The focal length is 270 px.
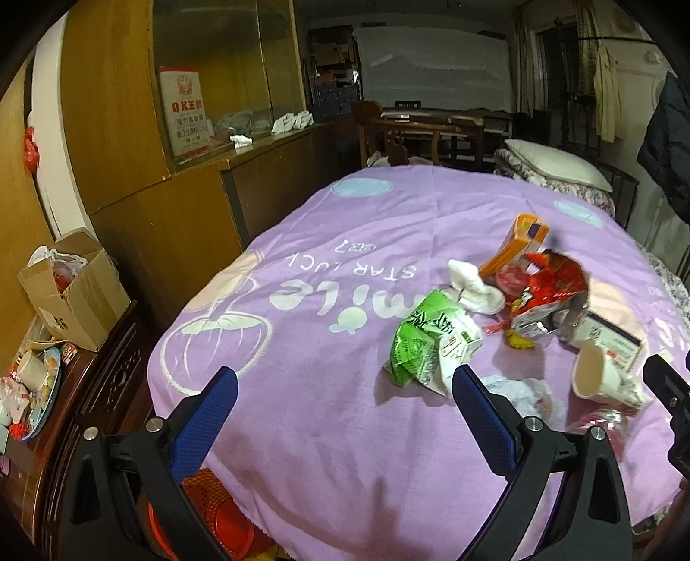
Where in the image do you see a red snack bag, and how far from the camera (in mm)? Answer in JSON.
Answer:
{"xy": [544, 294], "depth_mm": 200}

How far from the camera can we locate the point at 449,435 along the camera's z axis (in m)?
0.182

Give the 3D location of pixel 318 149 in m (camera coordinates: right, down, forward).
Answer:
(-0.114, -0.584, 0.963)

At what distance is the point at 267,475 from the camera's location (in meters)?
0.182

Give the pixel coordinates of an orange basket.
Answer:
(216, 518)

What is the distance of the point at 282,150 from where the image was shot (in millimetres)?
621

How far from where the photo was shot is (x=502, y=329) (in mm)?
252

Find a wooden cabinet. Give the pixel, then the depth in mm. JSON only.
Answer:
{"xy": [173, 207], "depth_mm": 446}

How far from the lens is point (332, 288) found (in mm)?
336

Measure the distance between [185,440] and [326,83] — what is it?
12.270 feet

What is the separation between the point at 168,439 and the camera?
5.8cm

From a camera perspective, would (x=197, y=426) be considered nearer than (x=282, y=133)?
Yes

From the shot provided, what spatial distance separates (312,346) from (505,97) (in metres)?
3.669

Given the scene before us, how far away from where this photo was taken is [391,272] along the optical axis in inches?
13.80

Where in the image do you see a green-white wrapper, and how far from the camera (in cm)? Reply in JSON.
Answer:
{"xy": [431, 345], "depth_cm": 20.5}

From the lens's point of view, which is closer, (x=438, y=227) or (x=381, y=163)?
(x=438, y=227)

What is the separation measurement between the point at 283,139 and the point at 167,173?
34.1cm

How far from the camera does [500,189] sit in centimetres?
56.5

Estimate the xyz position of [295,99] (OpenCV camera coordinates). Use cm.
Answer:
(-29.2, -110.7, 119.1)

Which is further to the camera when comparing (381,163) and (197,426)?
(381,163)

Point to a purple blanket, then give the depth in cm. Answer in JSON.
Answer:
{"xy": [311, 414], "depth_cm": 21.3}

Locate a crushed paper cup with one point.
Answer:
[604,380]

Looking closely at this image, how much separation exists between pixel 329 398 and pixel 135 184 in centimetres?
58.9
